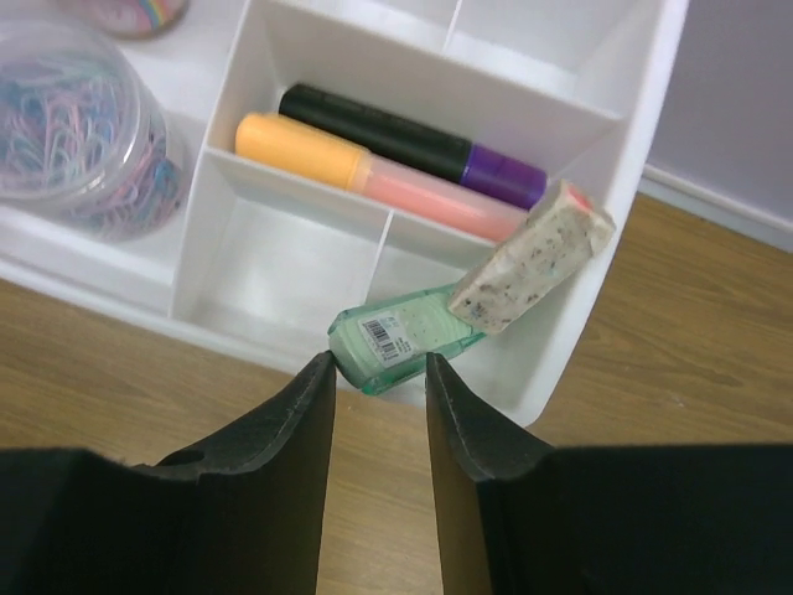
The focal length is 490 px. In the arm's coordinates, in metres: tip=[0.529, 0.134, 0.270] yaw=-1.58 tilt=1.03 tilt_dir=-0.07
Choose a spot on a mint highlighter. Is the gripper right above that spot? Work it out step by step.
Mint highlighter: pixel (397, 341)
Where the gripper would land: (380, 364)
Error right in the image: about 0.005 m
Error up in the image: about 0.007 m
Image right, in the arm's axes = (cos(yaw), sin(yaw)) = (cos(-1.58), sin(-1.58)) = (-0.009, -1.000)
Image up, in the arm's axes = (-sin(yaw), cos(yaw)) = (1.000, -0.009)
Move = error right * image right + error up * image up = 0.005 * (-0.009, -1.000) + 0.007 * (1.000, -0.009) = (0.007, -0.005) m
Target = tip + move = (0.529, 0.134) + (0.007, -0.005) = (0.536, 0.129) m
Distance to move = sqrt(0.007^2 + (-0.005)^2) = 0.009 m
Lined up (within 0.02 m)? 0.009 < 0.02, so yes
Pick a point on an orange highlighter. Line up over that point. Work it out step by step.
Orange highlighter: pixel (372, 175)
Where the gripper would land: (380, 364)
Error right in the image: about -0.003 m
Error up in the image: about 0.062 m
Image right, in the arm's axes = (cos(yaw), sin(yaw)) = (cos(-1.58), sin(-1.58)) = (-0.009, -1.000)
Image up, in the arm's axes = (-sin(yaw), cos(yaw)) = (1.000, -0.009)
Move = error right * image right + error up * image up = -0.003 * (-0.009, -1.000) + 0.062 * (1.000, -0.009) = (0.062, 0.002) m
Target = tip + move = (0.529, 0.134) + (0.062, 0.002) = (0.591, 0.136) m
Distance to move = sqrt(0.062^2 + 0.002^2) = 0.062 m
Lined up already (within 0.02 m)? 0.062 >= 0.02, so no
